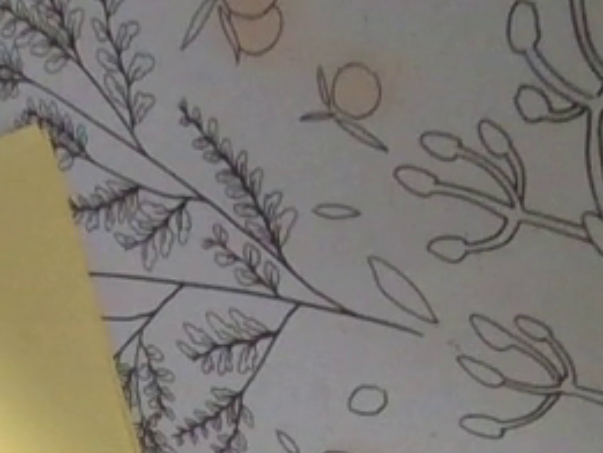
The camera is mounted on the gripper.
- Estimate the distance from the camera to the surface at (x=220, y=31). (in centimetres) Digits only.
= 12.3
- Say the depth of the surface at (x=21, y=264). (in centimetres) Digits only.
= 15.3
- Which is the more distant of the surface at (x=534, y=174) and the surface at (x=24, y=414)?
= surface at (x=24, y=414)
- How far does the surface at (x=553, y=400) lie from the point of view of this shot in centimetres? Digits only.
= 11.1
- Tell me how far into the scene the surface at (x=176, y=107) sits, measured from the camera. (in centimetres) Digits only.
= 13.0
